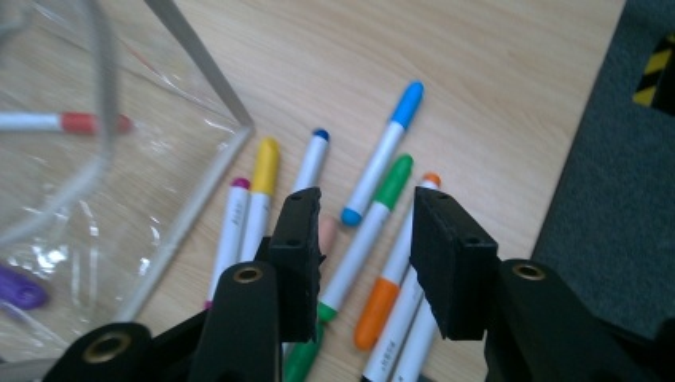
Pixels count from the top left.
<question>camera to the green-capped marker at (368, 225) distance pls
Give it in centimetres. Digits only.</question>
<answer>24.6</answer>
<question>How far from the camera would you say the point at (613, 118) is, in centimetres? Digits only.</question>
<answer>105.1</answer>
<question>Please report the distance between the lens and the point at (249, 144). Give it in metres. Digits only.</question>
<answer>0.278</answer>
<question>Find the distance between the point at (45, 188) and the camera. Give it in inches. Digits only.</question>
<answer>10.3</answer>
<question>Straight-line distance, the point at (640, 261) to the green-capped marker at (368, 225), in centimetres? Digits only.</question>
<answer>103.0</answer>
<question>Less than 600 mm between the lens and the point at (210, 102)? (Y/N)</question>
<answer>Y</answer>
